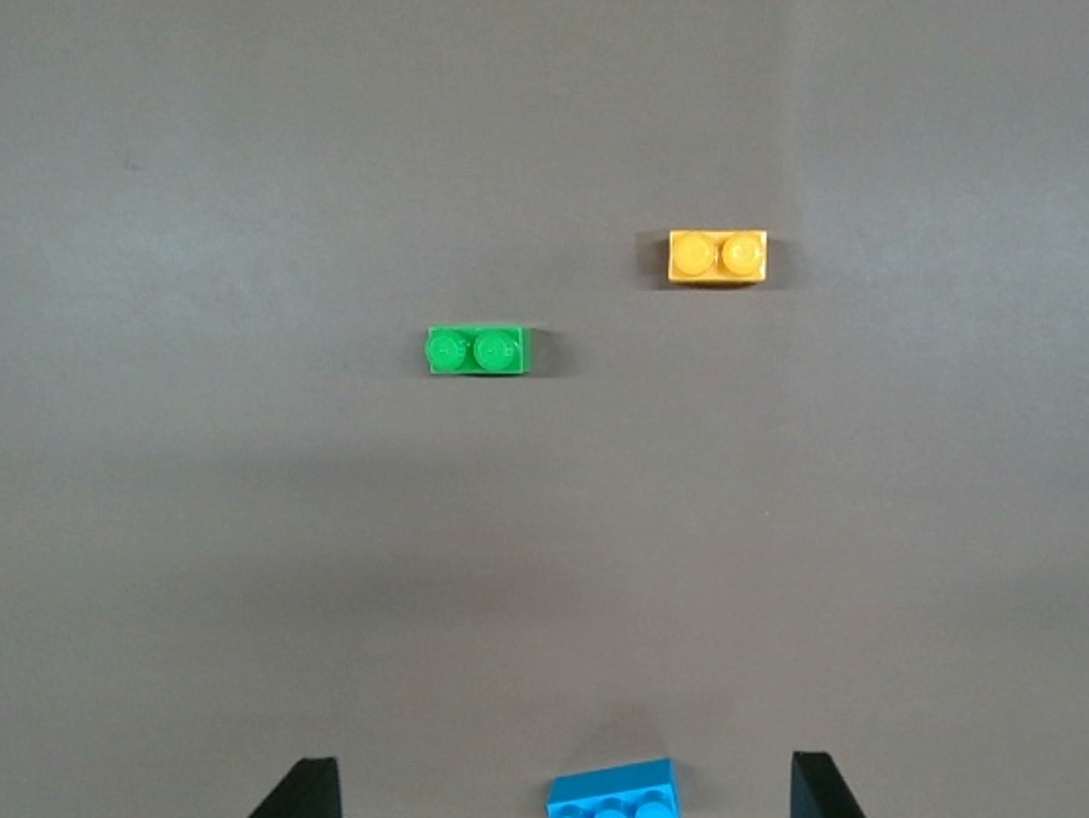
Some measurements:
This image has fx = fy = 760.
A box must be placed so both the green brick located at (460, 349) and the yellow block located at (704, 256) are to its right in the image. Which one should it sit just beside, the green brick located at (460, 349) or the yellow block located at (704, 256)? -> the green brick
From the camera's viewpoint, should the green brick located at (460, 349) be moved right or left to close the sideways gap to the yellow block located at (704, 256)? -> right
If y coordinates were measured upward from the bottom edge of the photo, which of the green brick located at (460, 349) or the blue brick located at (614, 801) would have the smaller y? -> the blue brick
